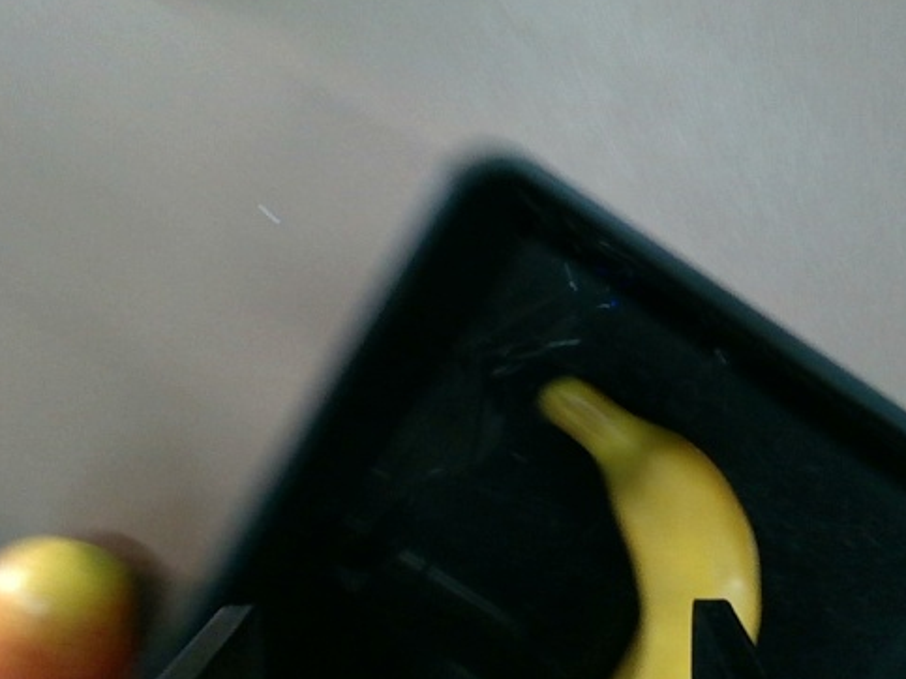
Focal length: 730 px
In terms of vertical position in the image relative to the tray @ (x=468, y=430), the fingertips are further down.
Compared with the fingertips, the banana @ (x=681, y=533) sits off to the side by 2.3in right.
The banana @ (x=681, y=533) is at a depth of 8.7in.
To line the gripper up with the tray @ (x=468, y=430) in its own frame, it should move 0.4in left and 0.9in up.
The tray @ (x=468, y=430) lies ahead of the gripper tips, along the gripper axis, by 3.8in.
